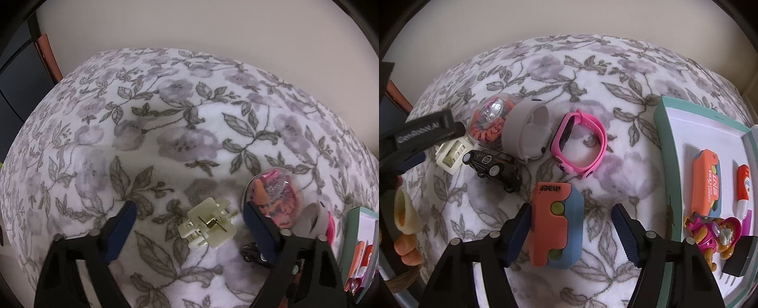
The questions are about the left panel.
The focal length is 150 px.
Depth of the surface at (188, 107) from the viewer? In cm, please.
About 20.6 cm.

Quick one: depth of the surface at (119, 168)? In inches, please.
About 6.2 in.

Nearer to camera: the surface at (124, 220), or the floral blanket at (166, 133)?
The surface at (124, 220).

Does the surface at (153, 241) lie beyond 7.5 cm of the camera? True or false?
True.

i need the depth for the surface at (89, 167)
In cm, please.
About 15.9 cm.

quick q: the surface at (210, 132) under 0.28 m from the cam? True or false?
True.

